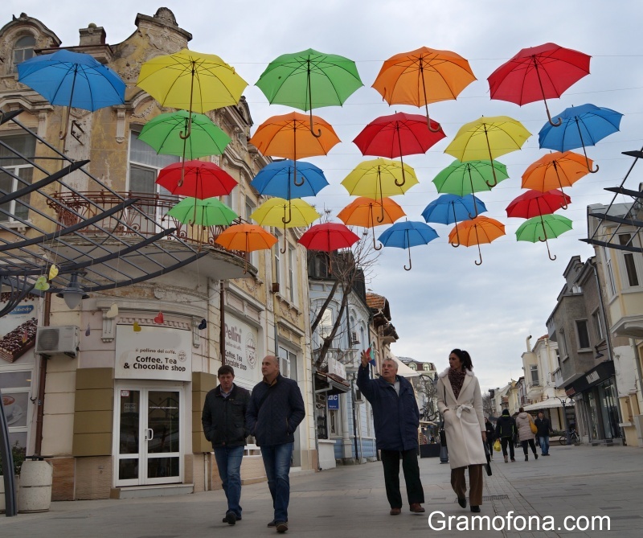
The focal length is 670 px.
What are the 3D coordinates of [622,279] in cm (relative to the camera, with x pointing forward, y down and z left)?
(2673, 41, -1194)

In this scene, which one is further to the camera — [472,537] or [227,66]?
[227,66]

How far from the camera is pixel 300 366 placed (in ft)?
88.4

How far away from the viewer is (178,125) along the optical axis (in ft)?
39.7

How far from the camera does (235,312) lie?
775 inches

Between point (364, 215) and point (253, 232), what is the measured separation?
2.69m

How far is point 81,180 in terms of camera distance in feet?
54.1

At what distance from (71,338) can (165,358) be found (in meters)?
2.25

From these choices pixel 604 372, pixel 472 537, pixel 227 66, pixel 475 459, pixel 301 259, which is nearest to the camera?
pixel 472 537

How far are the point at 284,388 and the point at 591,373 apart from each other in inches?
1237

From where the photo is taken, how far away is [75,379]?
15.2 m

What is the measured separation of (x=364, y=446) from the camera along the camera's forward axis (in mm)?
39375

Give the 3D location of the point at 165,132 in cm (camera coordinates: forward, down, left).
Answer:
(1216, -247, 282)

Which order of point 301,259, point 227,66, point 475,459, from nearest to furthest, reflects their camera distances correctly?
1. point 475,459
2. point 227,66
3. point 301,259

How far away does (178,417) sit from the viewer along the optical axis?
16516 millimetres

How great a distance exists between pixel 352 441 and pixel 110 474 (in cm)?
2308

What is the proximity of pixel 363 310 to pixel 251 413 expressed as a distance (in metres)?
36.9

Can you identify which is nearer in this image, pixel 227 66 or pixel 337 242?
pixel 227 66

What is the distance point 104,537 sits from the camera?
24.5 ft

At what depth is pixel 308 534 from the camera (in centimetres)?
699

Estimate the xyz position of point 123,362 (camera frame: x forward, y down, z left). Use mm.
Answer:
(15547, 2151, 4572)

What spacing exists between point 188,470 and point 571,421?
197 ft

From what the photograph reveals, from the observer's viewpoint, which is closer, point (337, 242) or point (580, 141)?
point (580, 141)
